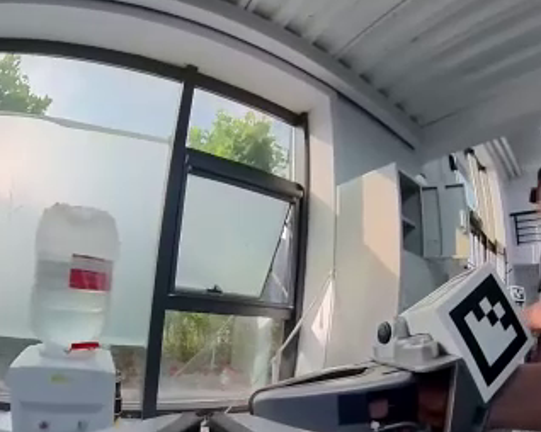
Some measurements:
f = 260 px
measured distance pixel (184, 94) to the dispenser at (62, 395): 1.75m
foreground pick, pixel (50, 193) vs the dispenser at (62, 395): the dispenser at (62, 395)
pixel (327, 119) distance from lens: 1.96m
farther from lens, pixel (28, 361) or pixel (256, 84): pixel (256, 84)
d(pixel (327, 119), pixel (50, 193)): 1.87m
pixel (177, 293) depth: 1.25m
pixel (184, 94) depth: 1.62m
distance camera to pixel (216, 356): 1.41m
